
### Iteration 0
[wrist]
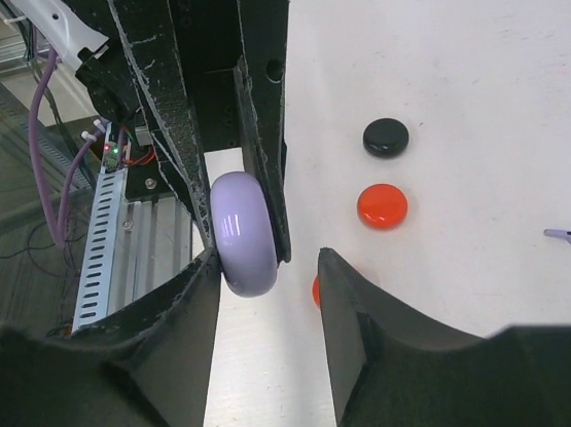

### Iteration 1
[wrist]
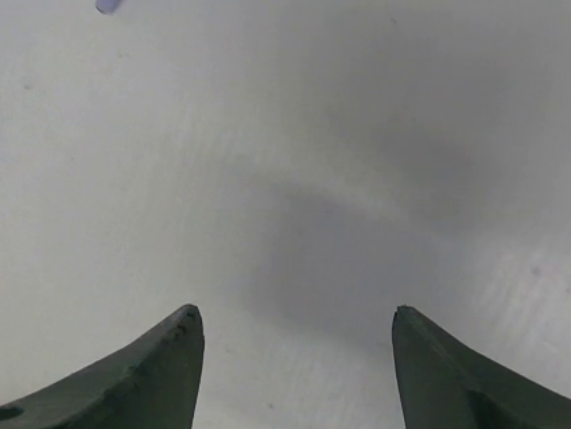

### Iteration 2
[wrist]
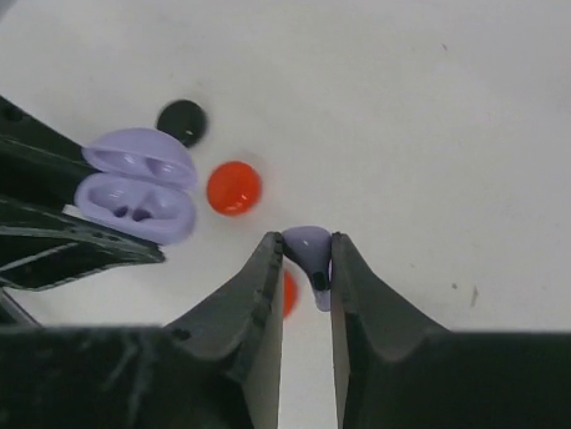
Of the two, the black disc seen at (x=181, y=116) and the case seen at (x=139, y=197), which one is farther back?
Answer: black disc
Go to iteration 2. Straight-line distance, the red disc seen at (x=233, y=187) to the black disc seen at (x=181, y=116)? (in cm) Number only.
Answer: 9
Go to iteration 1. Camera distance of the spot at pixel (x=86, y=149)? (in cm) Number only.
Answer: 21
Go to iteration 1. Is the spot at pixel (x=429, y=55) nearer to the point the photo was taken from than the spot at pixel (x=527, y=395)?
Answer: no
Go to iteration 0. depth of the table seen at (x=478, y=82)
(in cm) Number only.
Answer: 47
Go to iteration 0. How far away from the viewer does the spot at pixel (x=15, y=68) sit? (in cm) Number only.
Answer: 67
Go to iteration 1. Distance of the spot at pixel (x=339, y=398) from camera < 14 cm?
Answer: no
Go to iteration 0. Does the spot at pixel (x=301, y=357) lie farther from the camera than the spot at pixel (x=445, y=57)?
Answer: no
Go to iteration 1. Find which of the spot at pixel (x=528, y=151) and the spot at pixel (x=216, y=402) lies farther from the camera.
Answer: spot at pixel (x=216, y=402)
